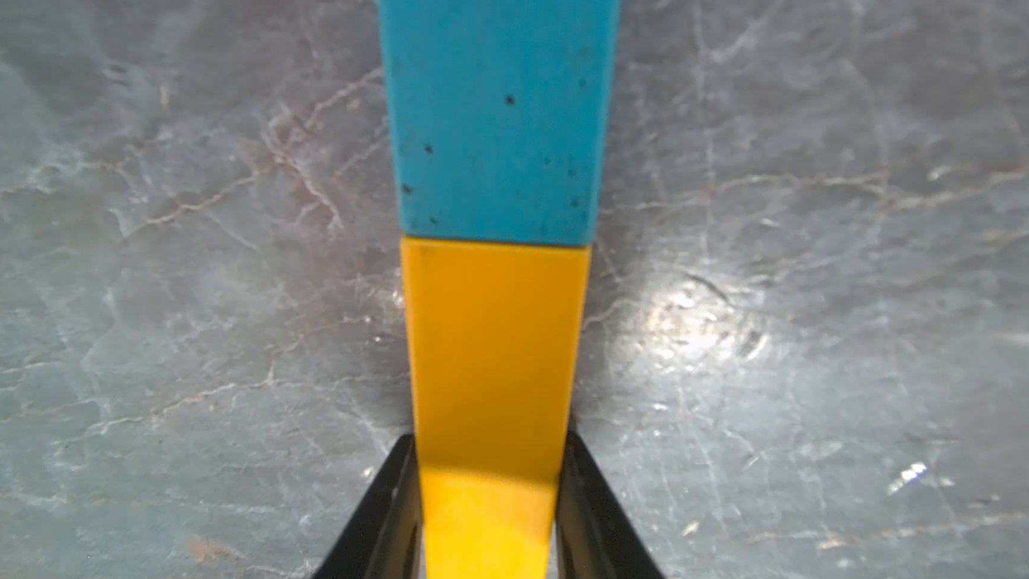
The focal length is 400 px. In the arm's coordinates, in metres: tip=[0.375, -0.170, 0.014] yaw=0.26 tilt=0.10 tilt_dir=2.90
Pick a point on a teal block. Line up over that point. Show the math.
Teal block: pixel (495, 95)
Spot straight below the gripper: (486, 456)
Gap right in the picture ≈ 0.002 m
Gap up in the picture ≈ 0.079 m
Picture right, in the arm's axes = (cos(yaw), sin(yaw)) = (cos(0.26), sin(0.26)) = (0.966, 0.257)
Picture up, in the arm's axes = (-sin(yaw), cos(yaw)) = (-0.257, 0.966)
Move = gap right × picture right + gap up × picture up = 0.002 × (0.966, 0.257) + 0.079 × (-0.257, 0.966) = (-0.018, 0.077) m
Goal = tip + move = (0.375, -0.170) + (-0.018, 0.077) = (0.357, -0.093) m
Length of the move = √((-0.018)² + 0.077²) = 0.079 m
Lined up before moving (within 0.02 m)? 0.079 ≥ 0.02, so no
